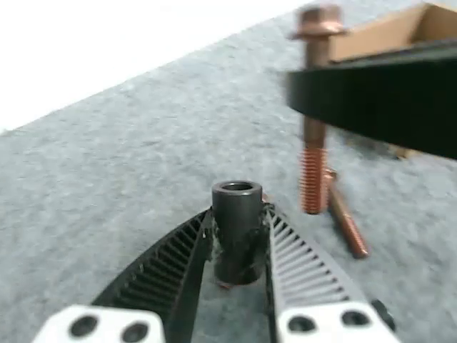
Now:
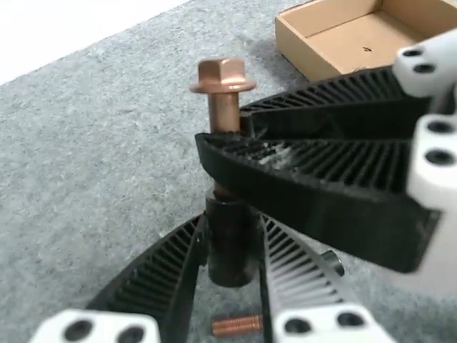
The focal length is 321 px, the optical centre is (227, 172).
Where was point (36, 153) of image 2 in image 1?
[57, 185]
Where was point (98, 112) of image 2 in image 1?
[122, 144]
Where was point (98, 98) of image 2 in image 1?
[124, 130]
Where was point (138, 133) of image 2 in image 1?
[161, 164]
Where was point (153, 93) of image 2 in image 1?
[178, 125]
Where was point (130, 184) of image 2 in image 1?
[148, 217]
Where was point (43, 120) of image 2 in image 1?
[68, 152]
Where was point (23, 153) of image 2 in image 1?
[45, 185]
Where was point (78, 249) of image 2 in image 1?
[87, 289]
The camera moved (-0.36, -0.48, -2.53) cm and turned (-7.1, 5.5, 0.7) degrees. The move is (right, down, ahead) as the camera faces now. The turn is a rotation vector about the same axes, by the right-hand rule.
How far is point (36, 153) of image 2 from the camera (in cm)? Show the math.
In image 1: (57, 185)
Lens distortion: small
With the camera's turn undone = (57, 185) rotated by (7.1, -5.5, -0.7) degrees = (15, 147)
Shift in x = 15 − 36 = -21 px
Pixels from centre = 15 − 227 = -212 px
Depth = (focal length × move right − pixels from centre × move ahead) ÷ shift = (321 × (-0.36) − (-212) × (-2.53)) ÷ (-21) = (-115.56 − 536.36) ÷ (-21) = -651.92 ÷ (-21) = 31.0 cm
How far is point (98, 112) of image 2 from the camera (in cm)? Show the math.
In image 1: (122, 144)
Lens distortion: small
With the camera's turn undone = (122, 144) rotated by (7.1, -5.5, -0.7) degrees = (84, 103)
Shift in x = 84 − 98 = -14 px
Pixels from centre = 84 − 227 = -143 px
Depth = (focal length × move right − pixels from centre × move ahead) ÷ shift = (321 × (-0.36) − (-143) × (-2.53)) ÷ (-14) = (-115.56 − 361.79) ÷ (-14) = -477.35 ÷ (-14) = 34.1 cm
